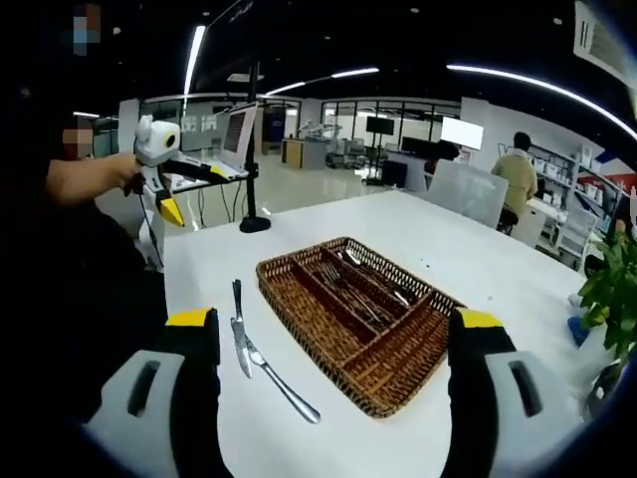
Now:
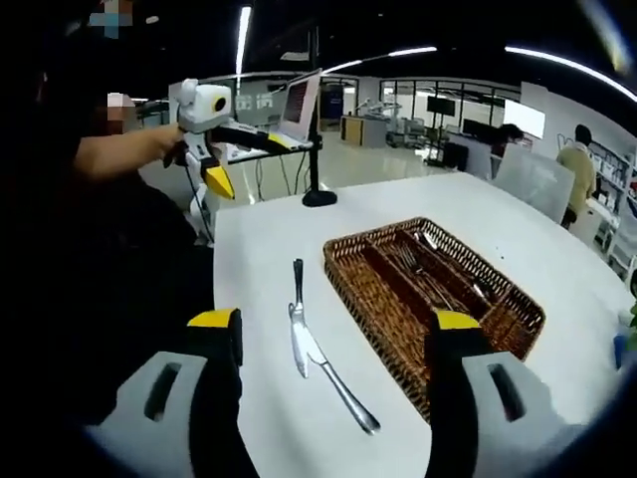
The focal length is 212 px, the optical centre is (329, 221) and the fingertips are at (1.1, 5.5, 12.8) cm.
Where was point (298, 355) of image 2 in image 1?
[242, 358]
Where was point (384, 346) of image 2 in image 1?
[312, 347]
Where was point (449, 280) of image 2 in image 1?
[370, 290]
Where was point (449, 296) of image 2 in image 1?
[371, 303]
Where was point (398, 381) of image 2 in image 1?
[328, 376]
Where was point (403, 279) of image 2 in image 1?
[325, 291]
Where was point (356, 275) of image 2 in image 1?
[286, 290]
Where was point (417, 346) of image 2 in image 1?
[343, 347]
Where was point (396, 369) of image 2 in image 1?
[325, 366]
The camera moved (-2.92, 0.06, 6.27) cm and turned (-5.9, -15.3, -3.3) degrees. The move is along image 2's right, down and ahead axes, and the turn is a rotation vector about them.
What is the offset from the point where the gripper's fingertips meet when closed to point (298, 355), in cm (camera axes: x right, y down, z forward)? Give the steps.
Same point in image 1: (242, 358)
Lens distortion: too large to triangulate
Depth by eye: about 23.5 cm
Right of the camera: about -4.1 cm
Down from the camera: about 17.5 cm
Offset = (right, down, depth) - fingertips = (-4.1, 17.5, 23.5) - (1.1, 5.5, 12.8) = (-5.2, 12.0, 10.7) cm
Would the fingertips close on that exact spot? no
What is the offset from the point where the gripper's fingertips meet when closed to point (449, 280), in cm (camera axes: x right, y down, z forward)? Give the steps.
Same point in image 1: (370, 290)
Lens distortion: too large to triangulate
Depth by eye: about 30.9 cm
Right of the camera: about 20.3 cm
Down from the camera: about 10.0 cm
Offset = (right, down, depth) - fingertips = (20.3, 10.0, 30.9) - (1.1, 5.5, 12.8) = (19.2, 4.5, 18.1) cm
Would the fingertips close on that exact spot? no
